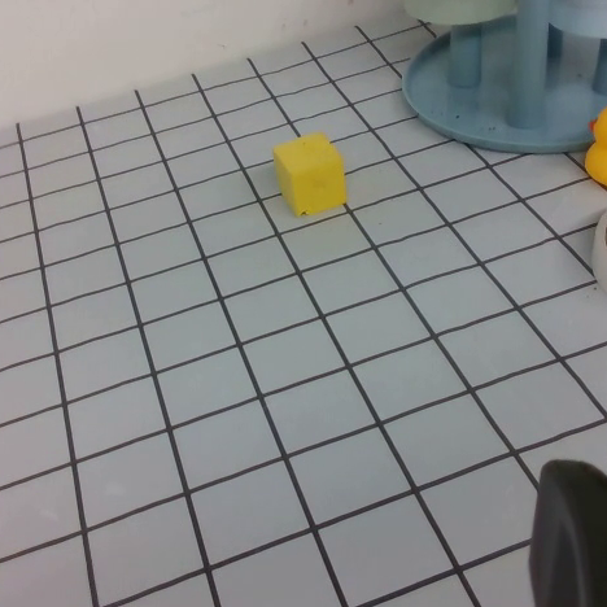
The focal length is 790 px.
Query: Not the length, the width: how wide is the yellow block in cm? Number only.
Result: 4.2
